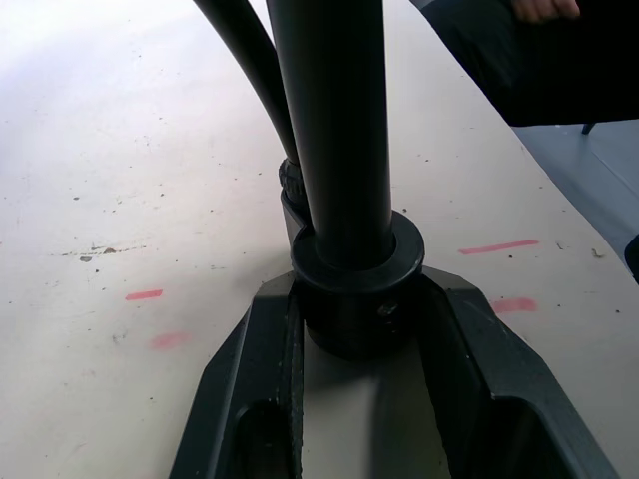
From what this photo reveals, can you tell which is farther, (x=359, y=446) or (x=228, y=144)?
(x=228, y=144)

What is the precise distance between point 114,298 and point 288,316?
0.075 metres

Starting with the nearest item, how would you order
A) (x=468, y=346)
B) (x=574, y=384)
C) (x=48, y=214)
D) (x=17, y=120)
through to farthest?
(x=468, y=346)
(x=574, y=384)
(x=48, y=214)
(x=17, y=120)

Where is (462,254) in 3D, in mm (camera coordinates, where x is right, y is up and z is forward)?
(42, -5, 116)

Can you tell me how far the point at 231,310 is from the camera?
11.0 centimetres

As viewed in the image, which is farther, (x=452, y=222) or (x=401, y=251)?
(x=452, y=222)

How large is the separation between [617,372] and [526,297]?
0.025m

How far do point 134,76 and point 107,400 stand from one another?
21.4 centimetres

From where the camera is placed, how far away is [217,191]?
0.151 metres

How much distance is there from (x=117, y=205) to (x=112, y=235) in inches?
0.69

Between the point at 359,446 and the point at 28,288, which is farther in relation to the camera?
the point at 28,288

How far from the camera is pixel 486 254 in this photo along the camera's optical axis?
0.376ft

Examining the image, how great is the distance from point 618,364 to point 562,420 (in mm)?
47

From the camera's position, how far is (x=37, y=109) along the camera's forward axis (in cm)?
22.3

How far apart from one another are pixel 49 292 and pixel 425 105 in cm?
16.6

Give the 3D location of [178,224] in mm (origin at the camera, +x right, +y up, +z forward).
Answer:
(-51, 5, 140)

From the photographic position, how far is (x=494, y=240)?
11.8cm

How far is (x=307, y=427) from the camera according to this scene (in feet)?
0.282

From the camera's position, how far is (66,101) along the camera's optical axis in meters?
0.226

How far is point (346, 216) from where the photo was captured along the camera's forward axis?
71 mm

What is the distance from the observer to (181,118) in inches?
7.72

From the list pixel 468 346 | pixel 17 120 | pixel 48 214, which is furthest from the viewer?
pixel 17 120

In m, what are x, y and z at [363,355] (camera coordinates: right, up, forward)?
(0.010, -0.027, 0.091)
